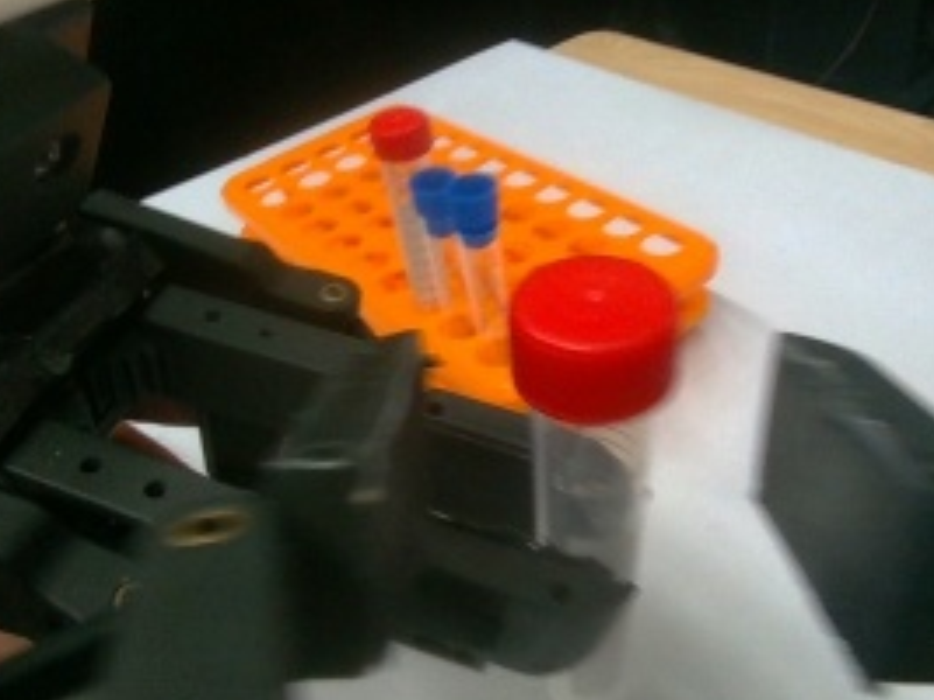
Question: From the camera's view, compared with the red cap at column 596, row 302, is the orange rack at column 306, row 201 right or left?
Answer: Left

Question: Compared with 1 inch, is the red cap at column 596, row 302 wider?
Answer: No

Question: To reach the orange rack at column 306, row 201, which is stationary, would the red cap at column 596, row 302 move closer to the camera or farther from the camera?
Answer: Farther

